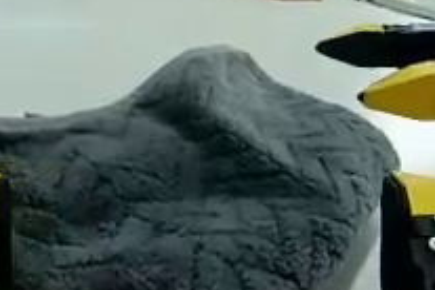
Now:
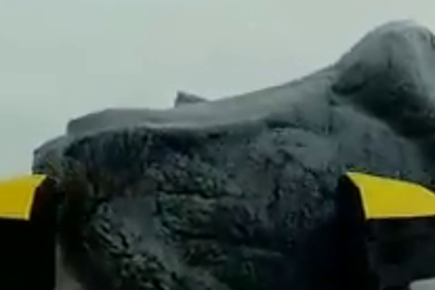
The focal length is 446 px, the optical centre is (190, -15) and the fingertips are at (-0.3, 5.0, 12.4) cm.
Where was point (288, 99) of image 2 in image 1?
[99, 113]
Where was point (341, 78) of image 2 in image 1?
[143, 96]
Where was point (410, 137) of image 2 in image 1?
[194, 140]
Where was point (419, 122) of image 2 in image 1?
[201, 128]
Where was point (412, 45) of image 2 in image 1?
[215, 66]
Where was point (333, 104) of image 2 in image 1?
[132, 115]
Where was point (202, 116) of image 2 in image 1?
[21, 124]
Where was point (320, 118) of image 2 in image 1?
[117, 126]
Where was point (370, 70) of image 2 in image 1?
[168, 88]
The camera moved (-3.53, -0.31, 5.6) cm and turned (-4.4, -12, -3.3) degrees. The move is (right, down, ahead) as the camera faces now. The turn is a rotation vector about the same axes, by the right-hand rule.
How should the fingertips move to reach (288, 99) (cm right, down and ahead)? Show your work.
Match in image 1: (99, 113)
Lens distortion: too large to triangulate
Depth by eye ≈ 17.5 cm
Right of the camera ≈ 4.0 cm
Down from the camera ≈ 4.7 cm
Offset = (right, down, depth) − fingertips = (4.0, 4.7, 17.5) − (-0.3, 5.0, 12.4) = (4.3, -0.3, 5.1) cm
Between the fingers? no
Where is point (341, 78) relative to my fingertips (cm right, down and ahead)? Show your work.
Match in image 1: (143, 96)
Lens distortion: too large to triangulate
Depth by eye ≈ 18.9 cm
Right of the camera ≈ 6.8 cm
Down from the camera ≈ 4.2 cm
Offset = (right, down, depth) − fingertips = (6.8, 4.2, 18.9) − (-0.3, 5.0, 12.4) = (7.1, -0.8, 6.5) cm
Between the fingers? no
